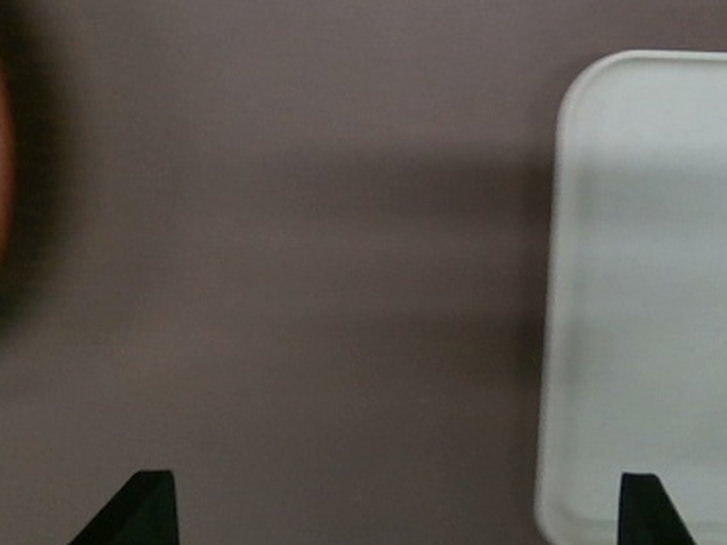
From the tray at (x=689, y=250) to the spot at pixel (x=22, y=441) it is 36.7 centimeters.
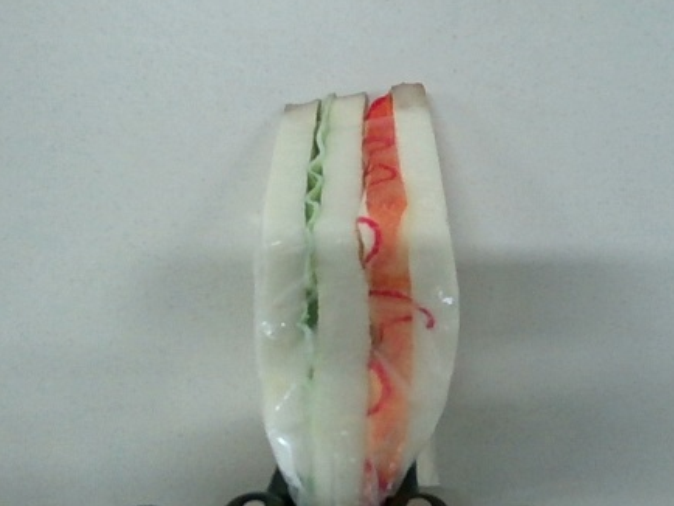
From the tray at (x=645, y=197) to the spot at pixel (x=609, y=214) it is 1.4 centimeters.
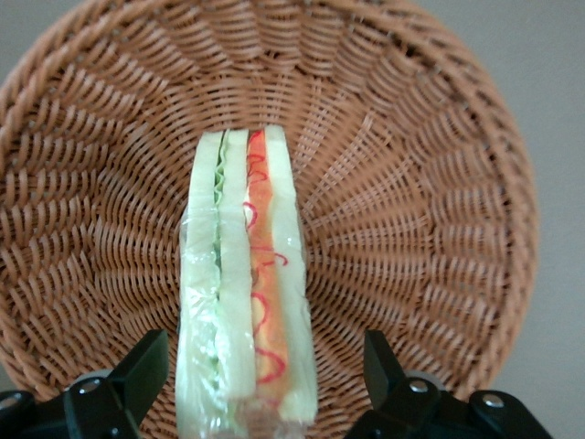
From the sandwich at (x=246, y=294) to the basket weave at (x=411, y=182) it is 13.3 centimeters.
